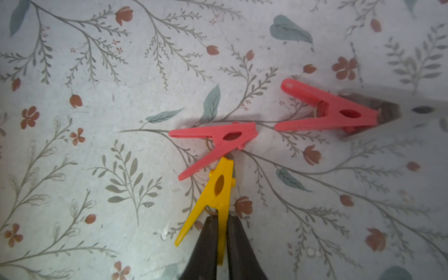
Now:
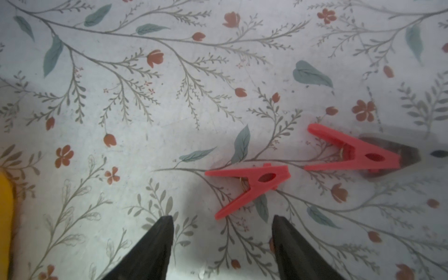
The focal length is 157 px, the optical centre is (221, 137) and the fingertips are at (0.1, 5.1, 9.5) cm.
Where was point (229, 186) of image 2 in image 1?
[195, 148]
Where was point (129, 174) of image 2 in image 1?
[94, 135]
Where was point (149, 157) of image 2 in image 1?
[115, 118]
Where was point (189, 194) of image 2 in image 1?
[155, 156]
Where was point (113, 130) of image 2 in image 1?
[80, 90]
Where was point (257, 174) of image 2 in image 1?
[222, 133]
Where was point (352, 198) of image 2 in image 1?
[326, 160]
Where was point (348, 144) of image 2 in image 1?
[323, 100]
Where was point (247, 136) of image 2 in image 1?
[218, 96]
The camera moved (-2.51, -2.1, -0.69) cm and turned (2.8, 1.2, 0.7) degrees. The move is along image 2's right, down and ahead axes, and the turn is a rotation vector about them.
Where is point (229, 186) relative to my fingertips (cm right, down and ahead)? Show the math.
Same point in image 1: (195, 148)
Lens distortion: small
Corrected for the turn = (195, 148) rotated by (-2.8, -1.2, -0.7) degrees = (192, 156)
Shift in x = 192 − 229 = -37 px
Pixels from centre = 192 − 221 = -29 px
Depth = (focal length × move right − pixels from centre × move ahead) / shift = (157 × (-2.51) − (-29) × (-0.69)) / (-37) = (-394.07 − 20.01) / (-37) = -414.08 / (-37) = 11.2 cm
Right of the camera ≈ 0.5 cm
Down from the camera ≈ 3.3 cm
Offset = (right, down, depth) − fingertips = (0.5, 3.3, 11.2) − (0.1, 5.1, 9.5) = (0.4, -1.8, 1.7) cm
If I closed now, would that point be between the fingertips? no
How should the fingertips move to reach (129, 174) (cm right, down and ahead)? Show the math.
Same point in image 1: (94, 135)
Lens distortion: small
Corrected for the turn = (94, 135) rotated by (-2.8, -1.2, -0.7) degrees = (88, 144)
Shift in x = 88 − 129 = -41 px
Pixels from centre = 88 − 221 = -133 px
Depth = (focal length × move right − pixels from centre × move ahead) / shift = (157 × (-2.51) − (-133) × (-0.69)) / (-41) = (-394.07 − 91.77) / (-41) = -485.84 / (-41) = 11.8 cm
Right of the camera ≈ -6.9 cm
Down from the camera ≈ 2.6 cm
Offset = (right, down, depth) − fingertips = (-6.9, 2.6, 11.8) − (0.1, 5.1, 9.5) = (-7.0, -2.5, 2.3) cm
If I closed now, would that point be between the fingertips? no
